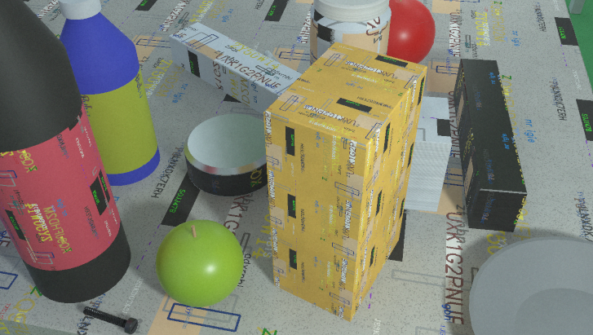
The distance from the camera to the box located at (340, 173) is thirty-two centimetres.
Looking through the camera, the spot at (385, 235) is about forty-two centimetres away.
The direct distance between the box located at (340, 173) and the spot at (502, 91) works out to twenty-nine centimetres.
